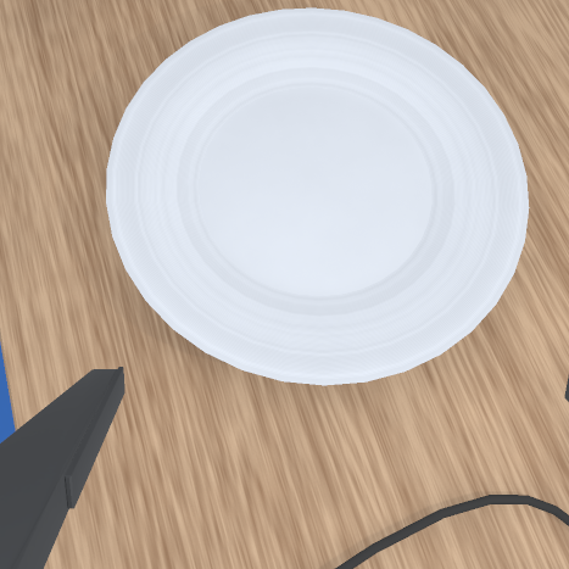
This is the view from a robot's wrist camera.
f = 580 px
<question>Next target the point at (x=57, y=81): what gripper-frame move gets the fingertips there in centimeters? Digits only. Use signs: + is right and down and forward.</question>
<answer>(-16.1, -6.2, +31.5)</answer>
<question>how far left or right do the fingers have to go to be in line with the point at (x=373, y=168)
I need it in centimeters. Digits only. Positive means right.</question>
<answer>+5.6</answer>
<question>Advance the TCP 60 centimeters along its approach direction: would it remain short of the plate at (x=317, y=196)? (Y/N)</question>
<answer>N</answer>
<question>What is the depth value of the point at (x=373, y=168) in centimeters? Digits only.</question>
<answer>38.1</answer>
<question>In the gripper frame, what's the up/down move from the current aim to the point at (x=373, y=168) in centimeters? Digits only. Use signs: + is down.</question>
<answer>-0.7</answer>
